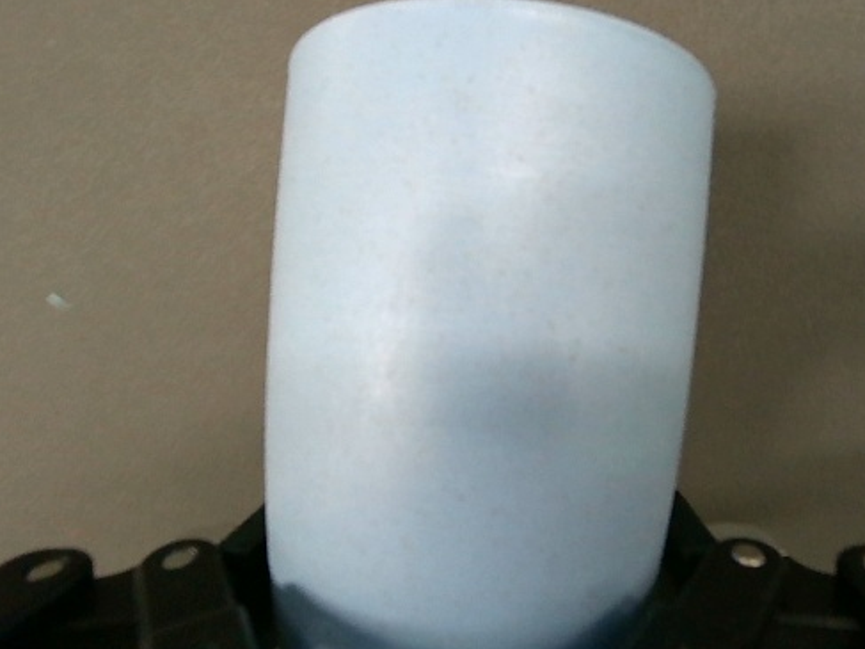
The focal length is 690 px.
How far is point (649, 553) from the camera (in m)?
0.10
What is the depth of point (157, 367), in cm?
20.7
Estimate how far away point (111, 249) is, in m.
0.21
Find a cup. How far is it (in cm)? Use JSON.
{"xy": [491, 329], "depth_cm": 8.6}
